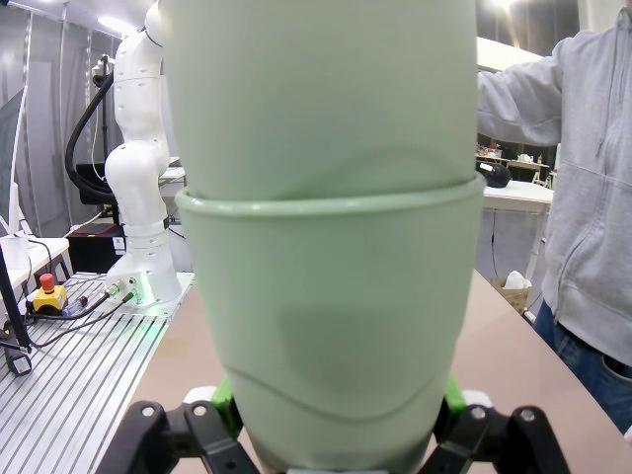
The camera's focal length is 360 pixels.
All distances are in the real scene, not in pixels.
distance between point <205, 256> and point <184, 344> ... 46 cm
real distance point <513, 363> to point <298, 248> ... 51 cm
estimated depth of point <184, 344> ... 48 cm
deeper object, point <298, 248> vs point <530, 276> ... point <530, 276>
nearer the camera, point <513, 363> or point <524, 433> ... point <524, 433>
